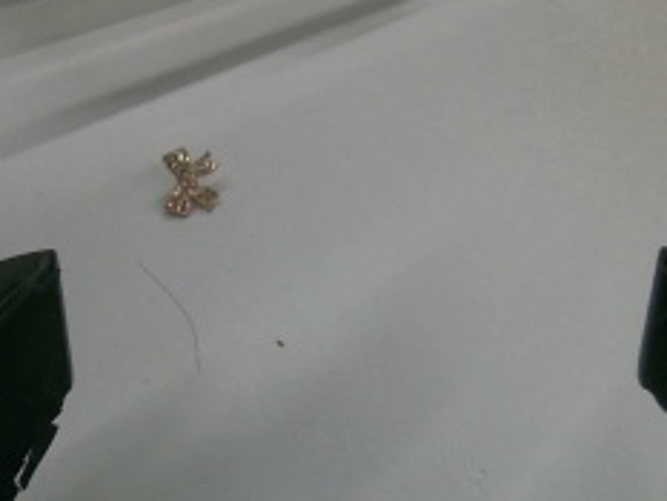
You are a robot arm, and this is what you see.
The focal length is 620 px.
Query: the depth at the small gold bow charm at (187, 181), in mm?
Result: 163 millimeters.
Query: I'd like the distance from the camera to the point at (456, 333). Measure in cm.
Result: 15 centimeters.
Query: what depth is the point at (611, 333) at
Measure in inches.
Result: 6 inches.
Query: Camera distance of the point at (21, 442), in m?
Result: 0.07 meters.
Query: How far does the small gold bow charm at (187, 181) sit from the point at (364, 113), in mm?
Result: 63 millimeters.
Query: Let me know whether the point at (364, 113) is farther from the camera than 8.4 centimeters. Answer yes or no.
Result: Yes.
